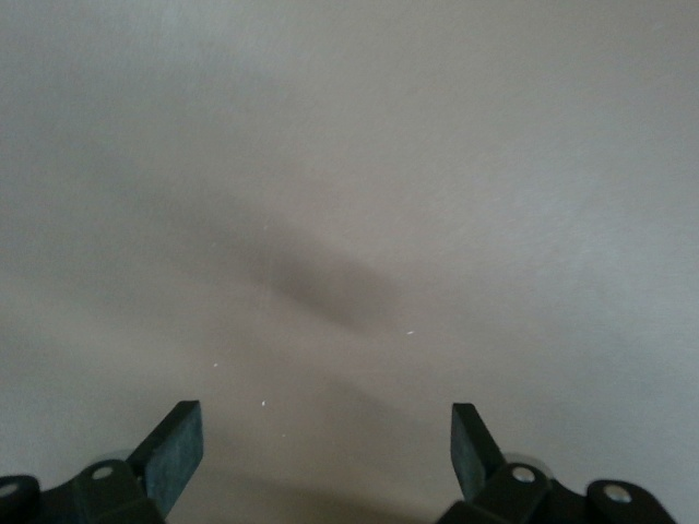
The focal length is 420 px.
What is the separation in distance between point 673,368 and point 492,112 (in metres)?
0.172

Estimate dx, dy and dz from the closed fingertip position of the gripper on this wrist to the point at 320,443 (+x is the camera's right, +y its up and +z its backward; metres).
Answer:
(-0.009, -0.043, -0.086)

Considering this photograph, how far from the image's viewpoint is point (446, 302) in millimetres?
226

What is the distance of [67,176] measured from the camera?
21.8cm

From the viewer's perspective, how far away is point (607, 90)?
0.649 feet

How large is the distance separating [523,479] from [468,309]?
0.129 metres

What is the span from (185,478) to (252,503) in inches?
5.94

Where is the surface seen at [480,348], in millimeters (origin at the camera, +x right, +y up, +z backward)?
(70, -45, -232)

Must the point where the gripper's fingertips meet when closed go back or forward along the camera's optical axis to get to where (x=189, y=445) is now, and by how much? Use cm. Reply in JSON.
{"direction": "back", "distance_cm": 2.4}

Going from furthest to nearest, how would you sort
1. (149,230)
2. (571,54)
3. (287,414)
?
(287,414) → (149,230) → (571,54)

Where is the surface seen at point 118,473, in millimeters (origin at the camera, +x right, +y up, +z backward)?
(-58, -51, -104)

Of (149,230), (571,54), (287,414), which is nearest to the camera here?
(571,54)

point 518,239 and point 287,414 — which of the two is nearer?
point 518,239

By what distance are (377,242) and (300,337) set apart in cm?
6.8

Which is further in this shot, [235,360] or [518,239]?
[235,360]

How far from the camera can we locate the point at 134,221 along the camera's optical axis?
22.2 cm

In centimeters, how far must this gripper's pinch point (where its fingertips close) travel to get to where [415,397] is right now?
9.0

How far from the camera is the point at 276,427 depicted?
24.9cm

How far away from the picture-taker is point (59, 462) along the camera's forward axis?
26.1 centimetres

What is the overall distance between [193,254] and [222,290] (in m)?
0.024

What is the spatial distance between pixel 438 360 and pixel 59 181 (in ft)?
0.732

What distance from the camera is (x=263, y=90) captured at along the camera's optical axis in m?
0.204

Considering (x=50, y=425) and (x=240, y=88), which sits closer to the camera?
(x=240, y=88)

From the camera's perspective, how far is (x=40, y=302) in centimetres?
23.5

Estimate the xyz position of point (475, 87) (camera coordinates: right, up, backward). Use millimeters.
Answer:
(58, 85, -200)

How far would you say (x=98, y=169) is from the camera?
0.216 m

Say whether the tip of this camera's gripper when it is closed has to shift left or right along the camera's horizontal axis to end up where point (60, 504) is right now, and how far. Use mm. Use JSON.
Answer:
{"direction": "left", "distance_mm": 59}
